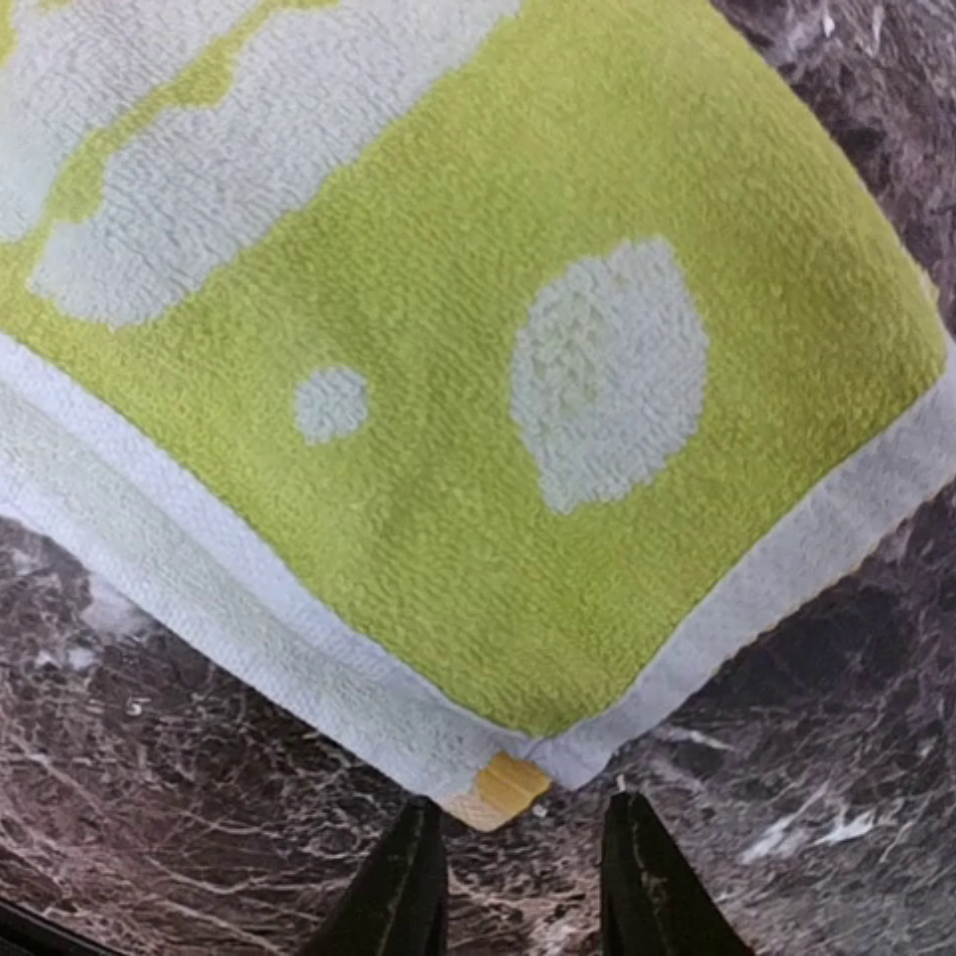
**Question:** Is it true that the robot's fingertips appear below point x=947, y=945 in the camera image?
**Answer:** no

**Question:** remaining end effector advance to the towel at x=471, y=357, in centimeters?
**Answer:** around 2.6 centimeters

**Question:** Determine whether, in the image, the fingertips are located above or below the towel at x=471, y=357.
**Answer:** below

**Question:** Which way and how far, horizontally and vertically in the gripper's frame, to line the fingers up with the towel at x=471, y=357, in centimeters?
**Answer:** left: 0.7 centimeters, then up: 6.3 centimeters

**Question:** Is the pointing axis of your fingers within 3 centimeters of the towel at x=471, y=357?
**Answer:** no

